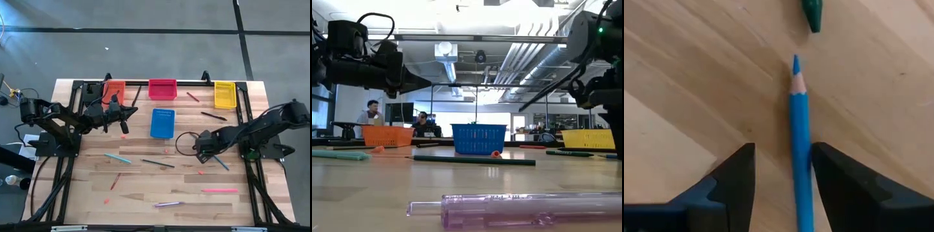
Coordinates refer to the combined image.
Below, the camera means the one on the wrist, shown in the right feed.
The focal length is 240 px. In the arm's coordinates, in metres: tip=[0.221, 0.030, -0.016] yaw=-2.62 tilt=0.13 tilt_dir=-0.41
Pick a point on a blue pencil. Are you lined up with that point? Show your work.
Blue pencil: at (800, 148)
Spot straight below the gripper: (788, 152)
Gap right in the image ≈ 0.005 m
Gap up in the image ≈ 0.004 m
Image right, in the arm's axes = (cos(yaw), sin(yaw)) = (cos(-2.62), sin(-2.62)) = (-0.867, -0.498)
Image up, in the arm's axes = (-sin(yaw), cos(yaw)) = (0.498, -0.867)
Move = gap right × image right + gap up × image up = 0.005 × (-0.867, -0.498) + 0.004 × (0.498, -0.867) = (-0.002, -0.006) m
Goal = tip + move = (0.221, 0.030) + (-0.002, -0.006) = (0.219, 0.024) m
Distance to move = √((-0.002)² + (-0.006)²) = 0.006 m
Lined up (within 0.02 m)? 0.006 < 0.02, so yes
